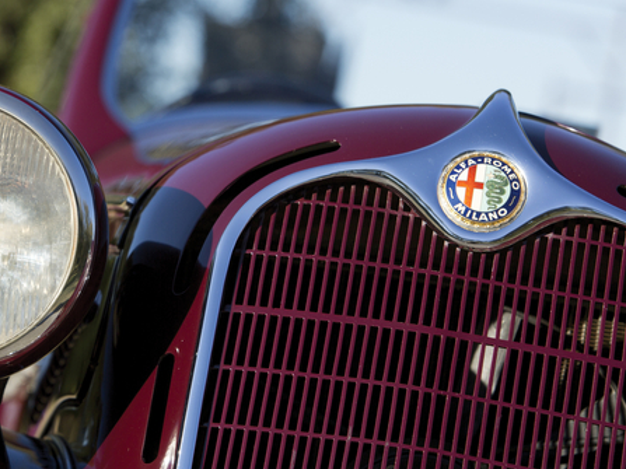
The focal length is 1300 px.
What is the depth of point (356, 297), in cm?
98.6
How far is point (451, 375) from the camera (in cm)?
97.0
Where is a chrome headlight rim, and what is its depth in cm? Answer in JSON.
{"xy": [79, 262], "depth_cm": 93.9}
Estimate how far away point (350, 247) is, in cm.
98.6
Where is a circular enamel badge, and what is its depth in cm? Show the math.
Pixel: (481, 191)
Edges: (439, 188), (524, 193)
Size in pixels = sqrt((524 - 439)^2 + (193 - 188)^2) = 85 px
Actual size ≈ 6.4 cm
Distance from the camera = focal length * actual size / size in pixels = 1300 * 6.4 / 85 = 97.9 cm
